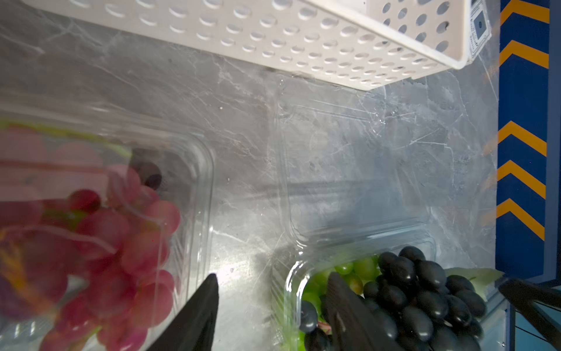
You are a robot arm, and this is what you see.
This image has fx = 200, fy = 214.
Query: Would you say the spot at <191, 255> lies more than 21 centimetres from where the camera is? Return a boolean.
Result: false
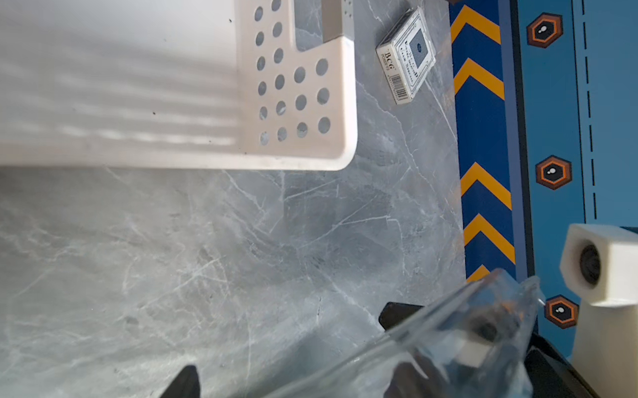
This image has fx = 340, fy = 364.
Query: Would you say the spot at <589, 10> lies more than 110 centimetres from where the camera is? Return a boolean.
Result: false
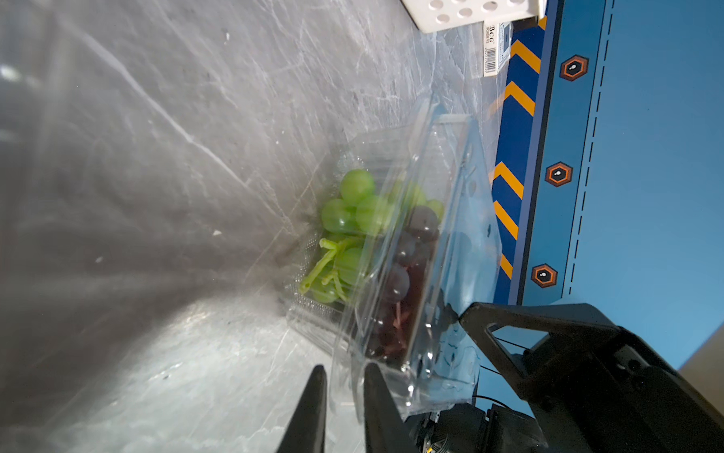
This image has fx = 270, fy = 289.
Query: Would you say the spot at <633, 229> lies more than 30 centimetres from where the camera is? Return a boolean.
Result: true
